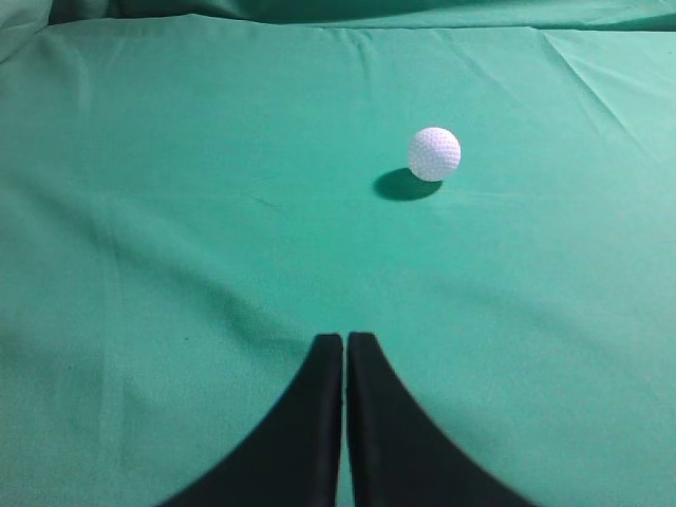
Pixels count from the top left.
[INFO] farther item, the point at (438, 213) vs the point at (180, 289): The point at (438, 213).
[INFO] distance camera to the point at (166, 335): 28 cm.
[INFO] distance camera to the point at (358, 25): 57 cm.
